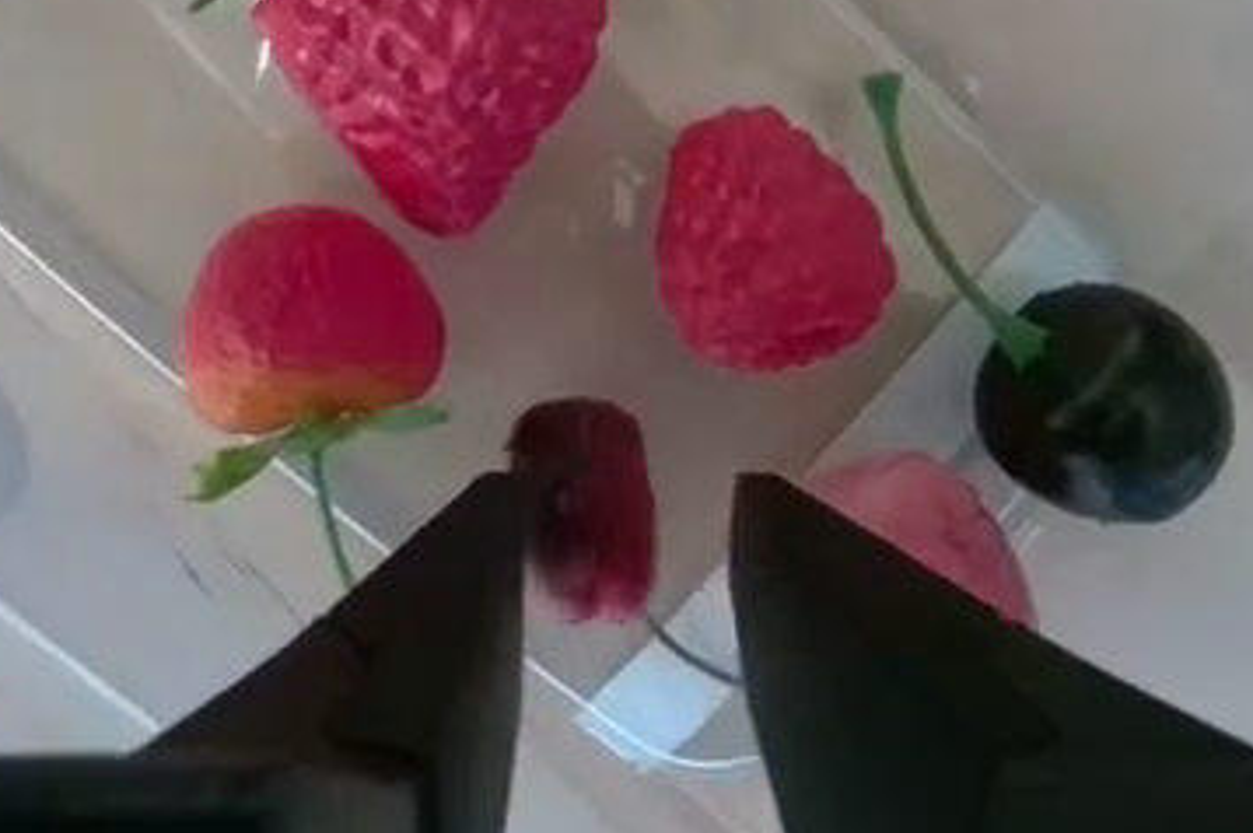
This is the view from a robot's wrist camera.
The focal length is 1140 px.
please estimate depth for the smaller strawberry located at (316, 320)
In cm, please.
Roughly 11.0 centimetres from the viewpoint.
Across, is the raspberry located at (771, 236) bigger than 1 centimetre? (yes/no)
yes
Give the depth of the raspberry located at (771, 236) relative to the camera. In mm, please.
Roughly 112 millimetres.
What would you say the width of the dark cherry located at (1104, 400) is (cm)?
Maybe 2.3 centimetres.
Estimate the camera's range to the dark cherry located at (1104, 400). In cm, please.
Maybe 11.8 centimetres.
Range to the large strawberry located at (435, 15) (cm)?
Roughly 9.8 centimetres from the viewpoint.
